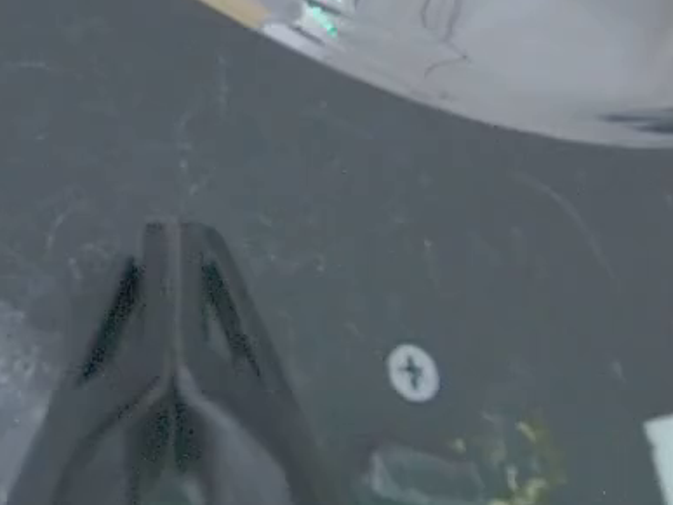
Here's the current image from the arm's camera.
What distance is point [152, 127] from the camera at, in millimeters?
The camera is 116 mm from point [152, 127].

What's the z-distance of point [414, 235] from the camera, in millimeters?
Point [414, 235] sits about 131 mm away.

What distance separates point [597, 479] from point [317, 307], in millimeters?
Approximately 48 mm.

Tell me the distance from the camera to point [200, 155]. (in millimeters)
Depth: 118 mm.

Give me the depth of point [628, 289]. (in millimeters)
147 mm.

In the actual world, point [200, 155] is how far from point [414, 235], in millimeters?
Close to 34 mm.

